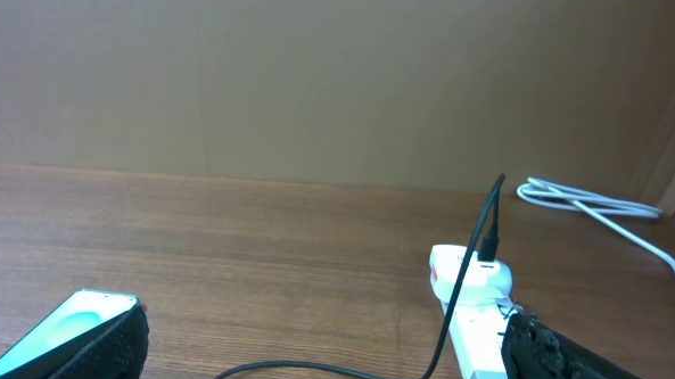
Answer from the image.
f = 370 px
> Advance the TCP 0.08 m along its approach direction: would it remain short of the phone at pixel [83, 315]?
Yep
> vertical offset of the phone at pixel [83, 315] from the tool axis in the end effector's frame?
You'd move 0.165 m down.
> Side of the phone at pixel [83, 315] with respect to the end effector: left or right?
The answer is left.
